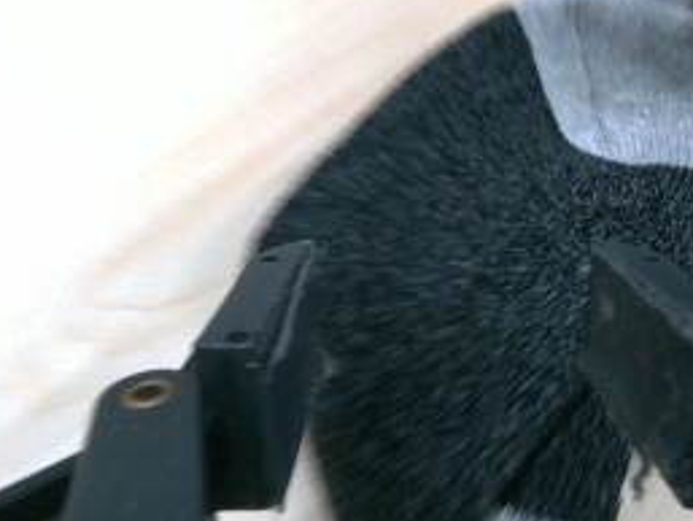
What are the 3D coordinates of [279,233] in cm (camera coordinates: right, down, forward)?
(-2.2, -0.9, 20.1)

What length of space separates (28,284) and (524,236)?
159 mm

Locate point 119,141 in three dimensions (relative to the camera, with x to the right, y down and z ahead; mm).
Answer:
(-82, -44, 223)

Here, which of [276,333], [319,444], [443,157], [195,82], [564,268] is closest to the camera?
[276,333]

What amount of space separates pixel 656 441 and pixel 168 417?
0.06 m

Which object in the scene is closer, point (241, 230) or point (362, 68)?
point (241, 230)

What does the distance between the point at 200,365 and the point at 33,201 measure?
0.529 ft

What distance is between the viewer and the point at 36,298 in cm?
18.8

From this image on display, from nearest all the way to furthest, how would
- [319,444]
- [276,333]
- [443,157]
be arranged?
[276,333]
[319,444]
[443,157]

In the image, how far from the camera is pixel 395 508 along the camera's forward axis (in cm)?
15.5

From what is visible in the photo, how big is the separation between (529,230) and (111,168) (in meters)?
0.15

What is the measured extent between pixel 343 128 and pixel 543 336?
0.376 ft

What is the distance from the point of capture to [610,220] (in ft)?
0.66

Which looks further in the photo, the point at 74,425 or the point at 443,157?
the point at 443,157

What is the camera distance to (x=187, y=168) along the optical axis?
218 millimetres

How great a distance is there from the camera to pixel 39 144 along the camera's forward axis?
0.22 meters

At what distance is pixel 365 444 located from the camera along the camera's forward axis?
16.4 cm

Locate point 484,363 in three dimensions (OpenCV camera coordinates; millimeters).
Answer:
(42, 31, 174)

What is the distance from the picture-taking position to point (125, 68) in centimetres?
24.4

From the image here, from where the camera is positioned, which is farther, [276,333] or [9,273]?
[9,273]

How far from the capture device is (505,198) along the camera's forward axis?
20.5 cm

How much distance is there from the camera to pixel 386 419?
16.7cm

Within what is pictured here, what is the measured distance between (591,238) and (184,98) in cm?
16.5
